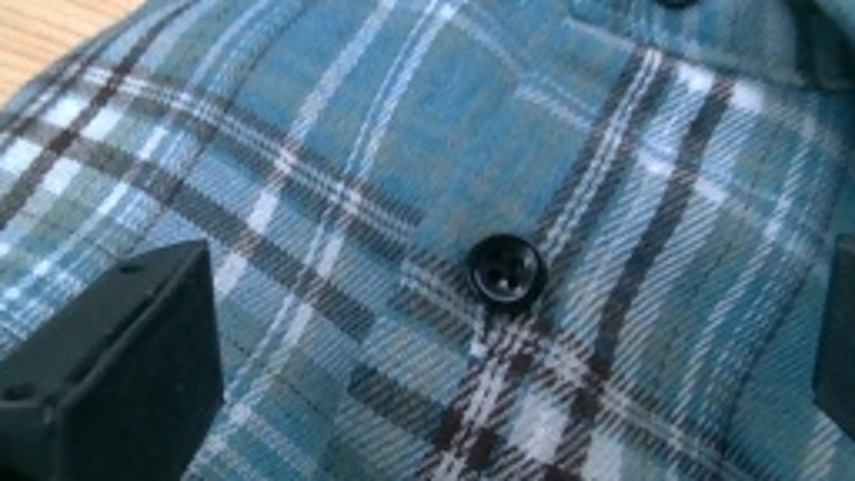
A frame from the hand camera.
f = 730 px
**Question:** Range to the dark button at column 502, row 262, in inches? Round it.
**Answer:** 4

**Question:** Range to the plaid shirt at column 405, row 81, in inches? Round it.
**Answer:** 5

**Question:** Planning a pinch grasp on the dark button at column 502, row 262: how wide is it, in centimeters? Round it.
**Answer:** 1

